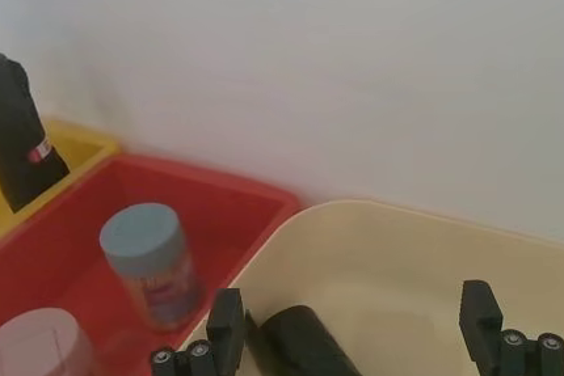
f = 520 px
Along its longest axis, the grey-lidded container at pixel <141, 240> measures 9 centimeters.
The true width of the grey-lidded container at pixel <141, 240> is 4 centimeters.
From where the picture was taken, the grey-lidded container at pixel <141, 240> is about 32 centimeters away.
